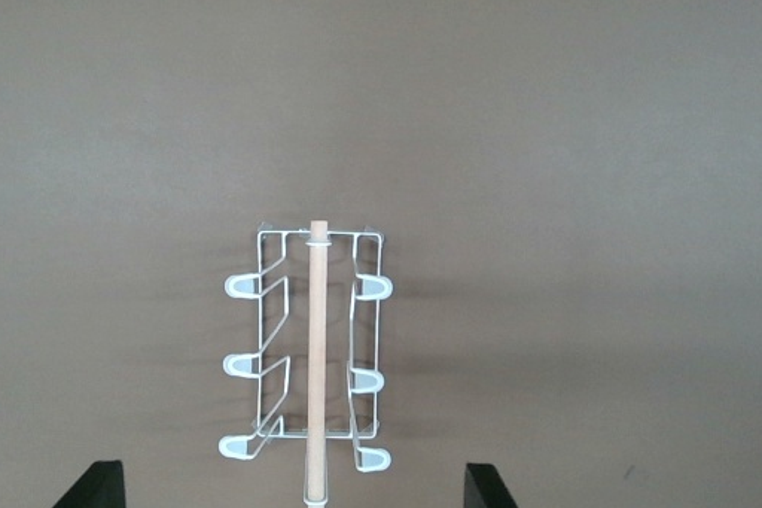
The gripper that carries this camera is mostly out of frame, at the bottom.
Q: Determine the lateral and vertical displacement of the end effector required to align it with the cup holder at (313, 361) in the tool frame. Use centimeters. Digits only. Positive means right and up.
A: -0.4, -3.0
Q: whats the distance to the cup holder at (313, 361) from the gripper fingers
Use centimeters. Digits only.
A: 29.9
